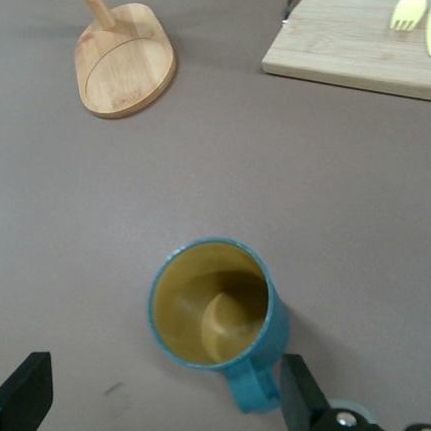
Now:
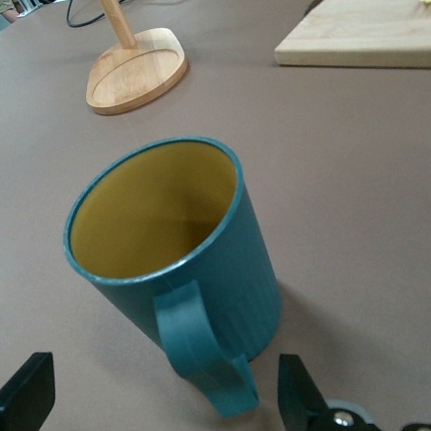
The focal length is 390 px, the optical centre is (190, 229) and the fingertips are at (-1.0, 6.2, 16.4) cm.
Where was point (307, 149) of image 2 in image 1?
[299, 178]
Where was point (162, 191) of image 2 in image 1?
[202, 263]
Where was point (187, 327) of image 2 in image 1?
[248, 389]
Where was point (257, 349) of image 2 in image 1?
[274, 359]
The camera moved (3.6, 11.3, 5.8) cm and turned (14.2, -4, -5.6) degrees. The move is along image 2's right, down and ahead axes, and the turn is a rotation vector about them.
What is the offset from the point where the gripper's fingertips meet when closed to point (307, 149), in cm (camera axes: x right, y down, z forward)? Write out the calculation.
Match in image 1: (299, 178)
Lens distortion: small
Without the rotation = (299, 178) rotated by (-14.2, 4, 5.6) degrees = (329, 288)
Shift in y = 288 − 149 = 139 px
Pixels from centre = 288 − 229 = 59 px
Depth = (focal length × move down − pixels from centre × move ahead) / shift = (390 × 11.3 − 59 × 5.8) / 139 = (4407 − 342.2) / 139 = 4064.8 / 139 = 29.2 cm
Right of the camera = (x − centre x) × depth / focal length = (307 − 190) × 29.2 / 390 = 8.8 cm
Down from the camera = (y − centre y) × depth / focal length = (149 − 229) × 29.2 / 390 = -6.0 cm
From the fingertips = (right, down, depth) − fingertips = (8.8, -6.0, 29.2) − (-1.0, 6.2, 16.4) = (9.8, -12.2, 12.8) cm
Between the fingers? no
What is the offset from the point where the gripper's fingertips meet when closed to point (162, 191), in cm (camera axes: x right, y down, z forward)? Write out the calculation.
Match in image 1: (202, 263)
Lens distortion: small
Without the rotation = (202, 263) rotated by (-14.2, 4, 5.6) degrees = (222, 367)
Shift in y = 367 − 191 = 176 px
Pixels from centre = 367 − 229 = 138 px
Depth = (focal length × move down − pixels from centre × move ahead) / shift = (390 × 11.3 − 138 × 5.8) / 176 = (4407 − 800.4) / 176 = 3606.6 / 176 = 20.5 cm
Right of the camera = (x − centre x) × depth / focal length = (162 − 190) × 20.5 / 390 = -1.5 cm
Down from the camera = (y − centre y) × depth / focal length = (191 − 229) × 20.5 / 390 = -2.0 cm
From the fingertips = (right, down, depth) − fingertips = (-1.5, -2.0, 20.5) − (-1.0, 6.2, 16.4) = (-0.5, -8.2, 4.1) cm
Between the fingers? no
